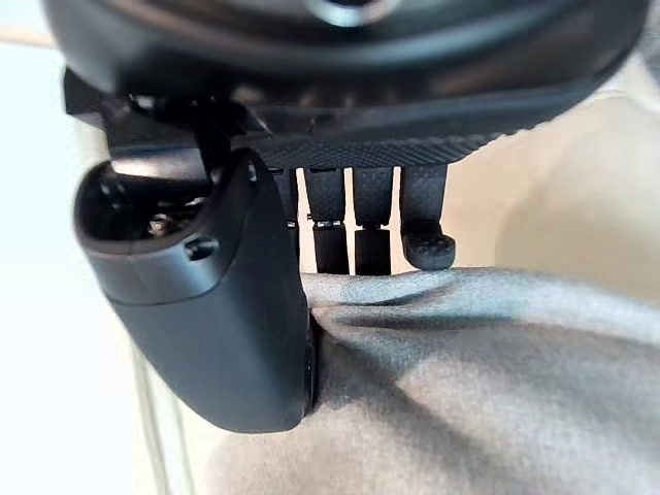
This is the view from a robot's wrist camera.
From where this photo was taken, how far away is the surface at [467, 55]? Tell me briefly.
Along the camera's viewing axis, the surface at [467, 55] is 1.7 in out.
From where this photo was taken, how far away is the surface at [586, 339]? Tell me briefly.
Along the camera's viewing axis, the surface at [586, 339] is 3.9 in out.
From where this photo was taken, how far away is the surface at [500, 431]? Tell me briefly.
Along the camera's viewing axis, the surface at [500, 431] is 3.3 in out.
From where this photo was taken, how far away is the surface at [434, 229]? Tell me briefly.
Along the camera's viewing axis, the surface at [434, 229] is 4.9 in out.
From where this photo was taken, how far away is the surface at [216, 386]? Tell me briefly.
Along the camera's viewing axis, the surface at [216, 386] is 2.7 in out.
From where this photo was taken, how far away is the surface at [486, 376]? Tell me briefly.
Along the camera's viewing axis, the surface at [486, 376] is 3.8 in out.
